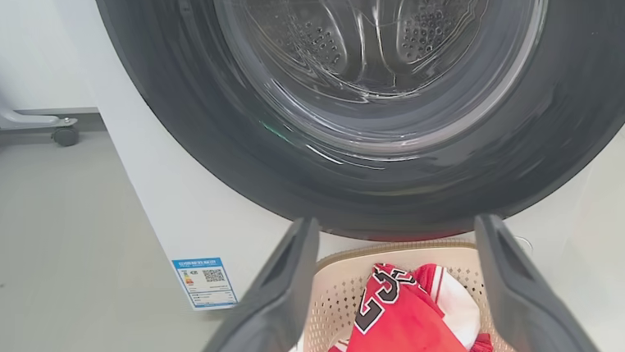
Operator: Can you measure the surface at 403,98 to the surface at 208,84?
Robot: 8.1 inches.
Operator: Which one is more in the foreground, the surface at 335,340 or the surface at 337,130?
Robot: The surface at 337,130.
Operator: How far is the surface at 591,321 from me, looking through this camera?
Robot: 23.5 inches.
